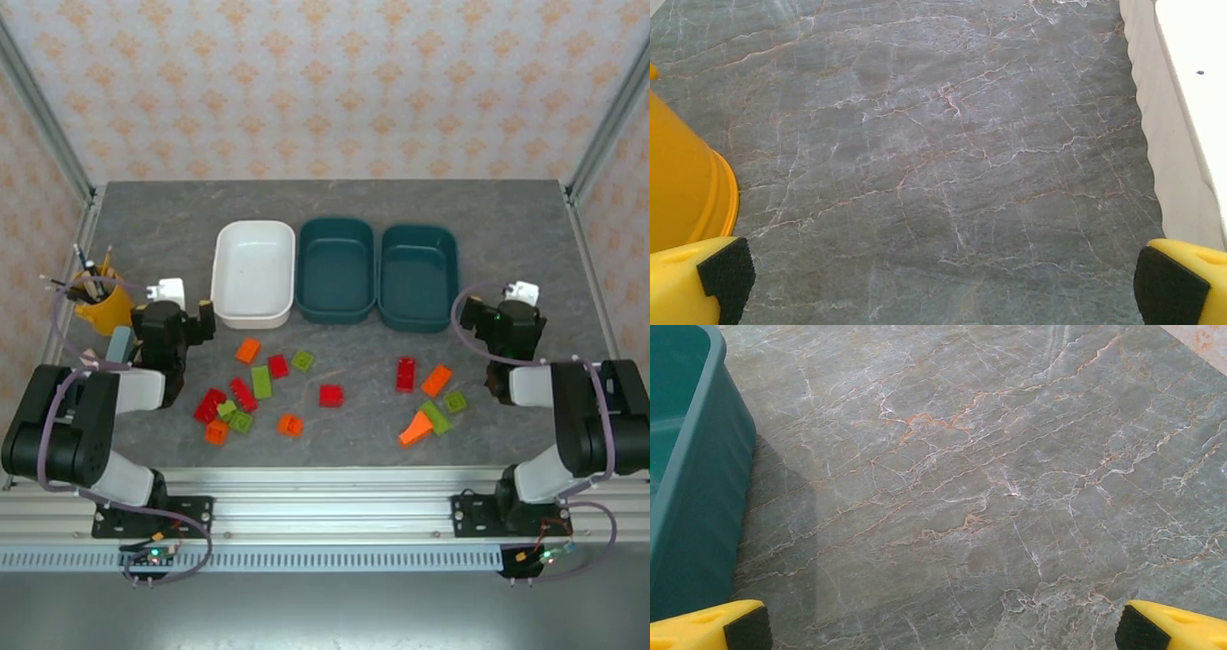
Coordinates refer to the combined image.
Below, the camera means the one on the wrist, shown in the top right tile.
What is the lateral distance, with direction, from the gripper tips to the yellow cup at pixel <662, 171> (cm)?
Left: 10.0cm.

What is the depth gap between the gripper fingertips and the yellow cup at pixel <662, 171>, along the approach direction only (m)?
0.046m.

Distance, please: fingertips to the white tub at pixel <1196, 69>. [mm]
95mm.

